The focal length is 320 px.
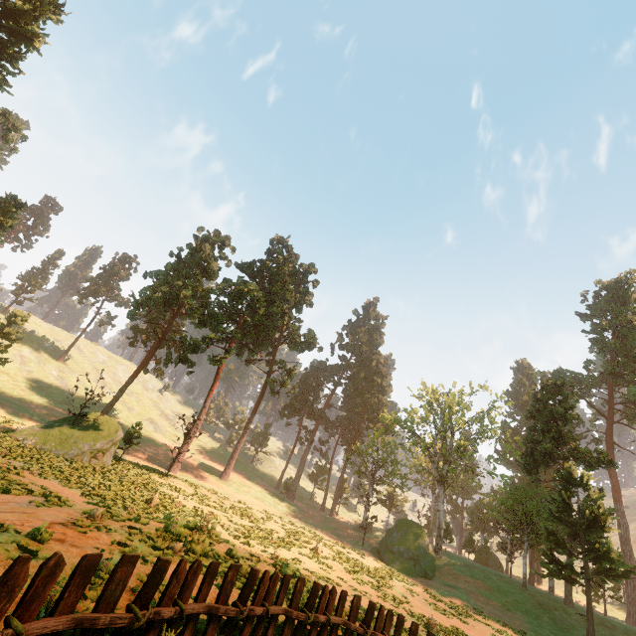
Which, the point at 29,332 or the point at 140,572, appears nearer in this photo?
the point at 140,572

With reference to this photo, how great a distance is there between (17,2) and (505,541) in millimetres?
89195

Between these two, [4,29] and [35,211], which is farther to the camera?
[35,211]

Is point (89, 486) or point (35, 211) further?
point (35, 211)

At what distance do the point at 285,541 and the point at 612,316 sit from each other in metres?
65.1

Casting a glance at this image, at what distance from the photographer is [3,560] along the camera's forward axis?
4.88 m

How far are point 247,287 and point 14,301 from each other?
54.6m

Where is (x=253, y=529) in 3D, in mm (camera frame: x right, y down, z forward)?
(-4797, 15803, 23797)

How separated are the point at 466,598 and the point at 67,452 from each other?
37.1 metres

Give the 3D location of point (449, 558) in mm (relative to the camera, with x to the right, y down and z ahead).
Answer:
(16187, 29626, 39094)

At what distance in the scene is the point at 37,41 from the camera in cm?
2769

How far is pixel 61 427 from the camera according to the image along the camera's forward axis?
24609mm

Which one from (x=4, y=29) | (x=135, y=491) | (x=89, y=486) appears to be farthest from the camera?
(x=4, y=29)

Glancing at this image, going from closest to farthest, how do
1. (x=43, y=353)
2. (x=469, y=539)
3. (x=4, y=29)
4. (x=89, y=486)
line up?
(x=89, y=486), (x=4, y=29), (x=469, y=539), (x=43, y=353)

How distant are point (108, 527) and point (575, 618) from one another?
4405cm

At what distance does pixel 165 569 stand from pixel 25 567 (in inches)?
82.9

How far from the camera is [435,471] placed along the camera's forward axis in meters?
43.3

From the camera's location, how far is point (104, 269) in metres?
63.5

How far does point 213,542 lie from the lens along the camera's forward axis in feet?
35.8

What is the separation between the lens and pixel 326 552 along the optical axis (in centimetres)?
2639

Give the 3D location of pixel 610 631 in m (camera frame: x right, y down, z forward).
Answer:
(27.08, 29.01, 29.42)

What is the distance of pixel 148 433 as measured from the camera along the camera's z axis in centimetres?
5144

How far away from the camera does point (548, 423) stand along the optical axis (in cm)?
3797
